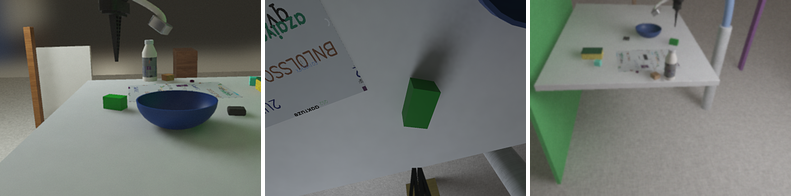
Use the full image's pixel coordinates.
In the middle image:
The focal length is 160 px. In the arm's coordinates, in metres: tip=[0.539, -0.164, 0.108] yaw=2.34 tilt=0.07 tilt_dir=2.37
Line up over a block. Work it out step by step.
Block: pixel (419, 103)
Going straight down, the gripper lands at: (402, 97)
Gap right in the picture ~ 0.015 m
Gap up in the picture ~ 0.007 m, after correcting for the viewing angle (in raw pixels, the point is below the landing spot)
Picture right, in the arm's axes = (cos(yaw), sin(yaw)) = (cos(2.34), sin(2.34)) = (-0.696, 0.718)
Picture up, in the arm's axes = (-sin(yaw), cos(yaw)) = (-0.718, -0.696)
Move = gap right * picture right + gap up * picture up = 0.015 * (-0.696, 0.718) + 0.007 * (-0.718, -0.696) = (-0.015, 0.006) m
Target = tip + move = (0.539, -0.164) + (-0.015, 0.006) = (0.524, -0.158) m
Distance to move = sqrt((-0.015)**2 + 0.006**2) = 0.016 m
Lined up before moving (within 0.02 m)? 0.016 < 0.02, so yes
